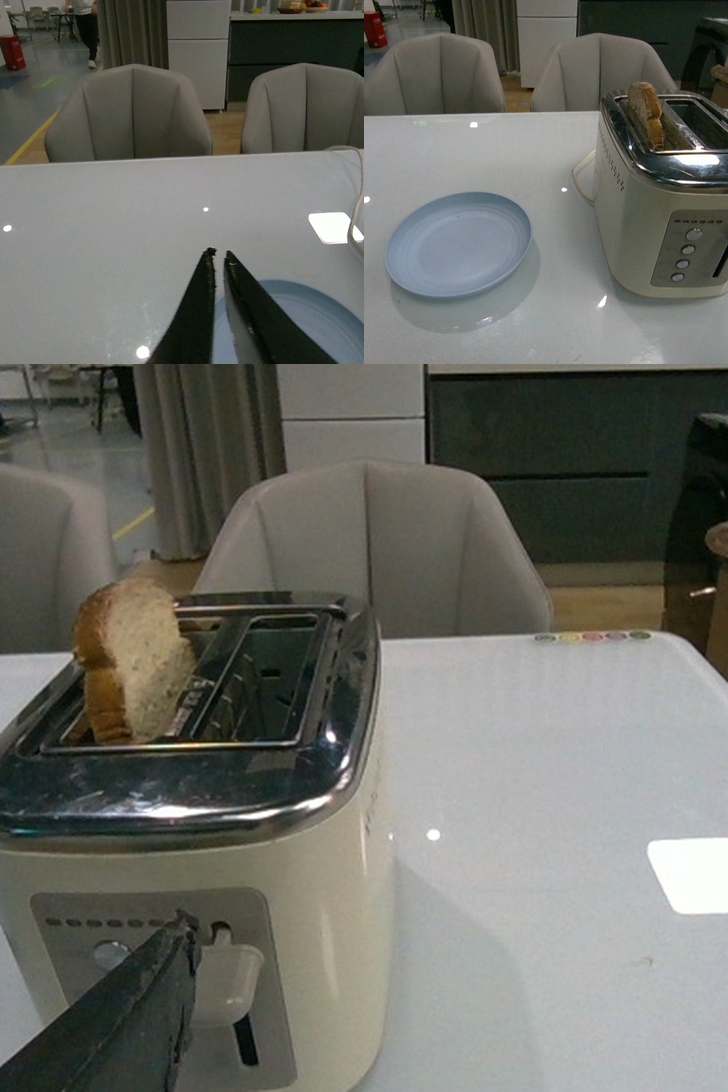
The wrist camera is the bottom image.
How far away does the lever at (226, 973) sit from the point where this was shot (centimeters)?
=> 25.8 cm.
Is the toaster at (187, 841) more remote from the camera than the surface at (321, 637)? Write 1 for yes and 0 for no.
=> 0
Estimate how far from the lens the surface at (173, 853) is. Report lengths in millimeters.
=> 256 mm.
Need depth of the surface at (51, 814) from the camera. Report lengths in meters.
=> 0.261 m.
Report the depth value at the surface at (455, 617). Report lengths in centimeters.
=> 104.1 cm.
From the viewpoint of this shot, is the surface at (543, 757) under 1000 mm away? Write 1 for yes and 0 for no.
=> 1
